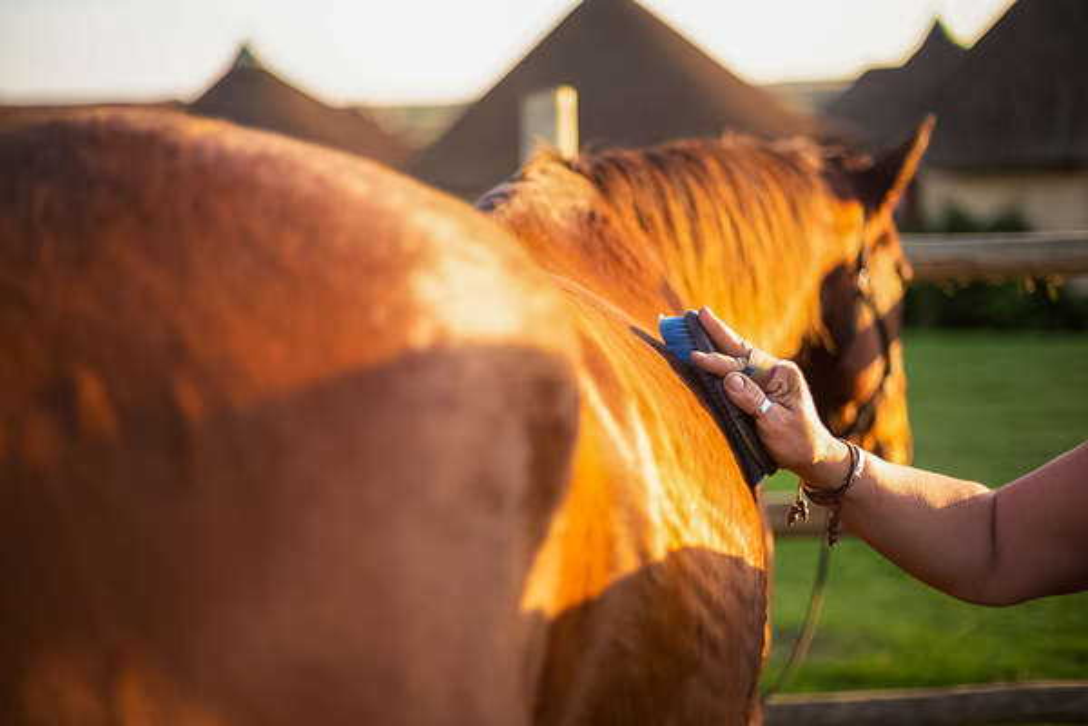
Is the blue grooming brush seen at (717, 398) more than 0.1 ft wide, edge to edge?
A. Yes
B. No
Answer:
A
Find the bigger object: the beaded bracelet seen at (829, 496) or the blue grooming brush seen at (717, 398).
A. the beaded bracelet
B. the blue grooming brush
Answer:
B
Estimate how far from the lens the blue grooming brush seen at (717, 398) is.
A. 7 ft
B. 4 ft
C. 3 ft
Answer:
B
